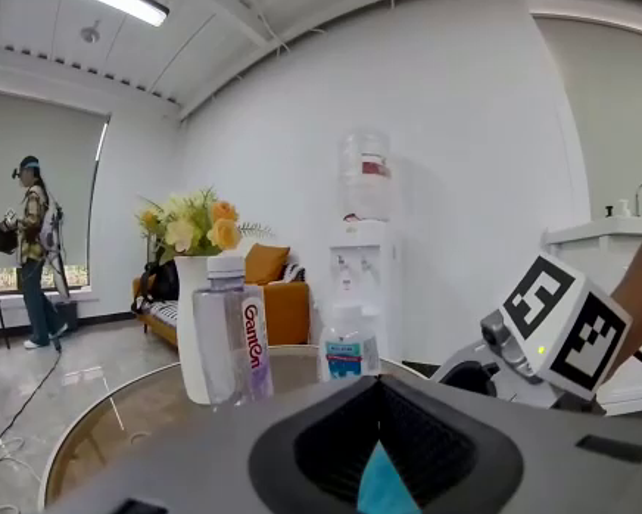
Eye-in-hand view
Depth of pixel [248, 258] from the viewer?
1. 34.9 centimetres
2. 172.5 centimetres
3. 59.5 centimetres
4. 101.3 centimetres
2.
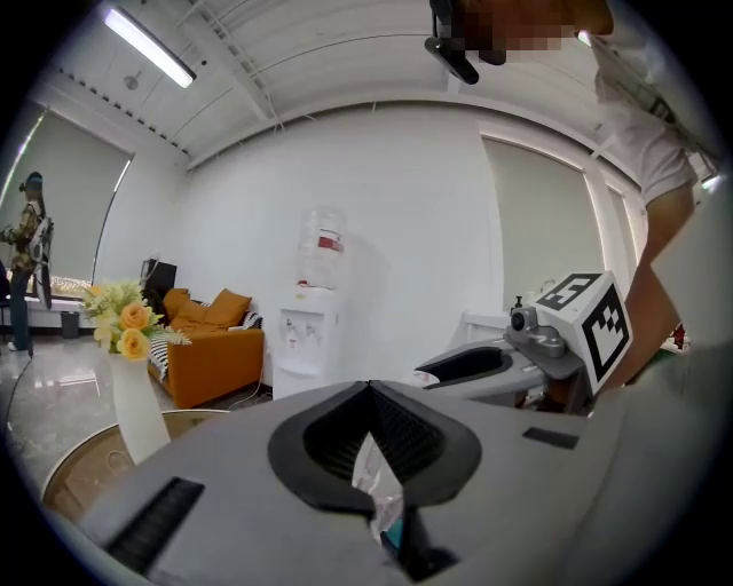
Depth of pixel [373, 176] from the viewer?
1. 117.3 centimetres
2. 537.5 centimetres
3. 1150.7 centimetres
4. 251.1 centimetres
1.
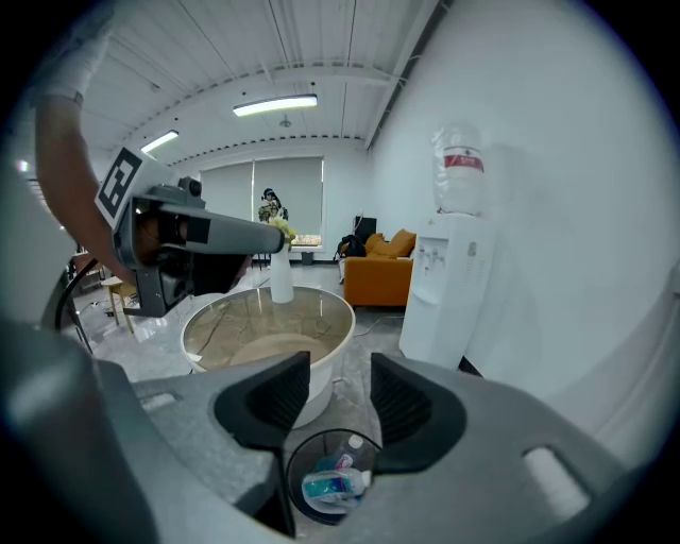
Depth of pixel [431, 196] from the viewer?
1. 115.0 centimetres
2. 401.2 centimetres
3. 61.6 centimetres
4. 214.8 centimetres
1.
